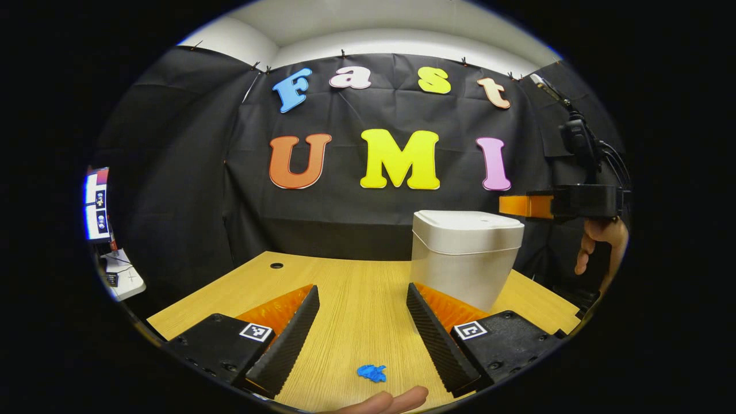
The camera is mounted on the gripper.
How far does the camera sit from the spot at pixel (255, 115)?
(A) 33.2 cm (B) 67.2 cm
B
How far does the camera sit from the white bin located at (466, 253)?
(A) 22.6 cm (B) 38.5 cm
A
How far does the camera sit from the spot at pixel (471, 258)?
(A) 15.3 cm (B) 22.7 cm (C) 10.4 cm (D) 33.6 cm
B
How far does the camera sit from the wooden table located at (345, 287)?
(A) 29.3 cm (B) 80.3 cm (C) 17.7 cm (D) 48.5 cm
D
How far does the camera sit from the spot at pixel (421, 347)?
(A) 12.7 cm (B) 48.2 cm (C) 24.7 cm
C
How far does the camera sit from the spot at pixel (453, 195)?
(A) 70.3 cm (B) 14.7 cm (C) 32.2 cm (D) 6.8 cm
A
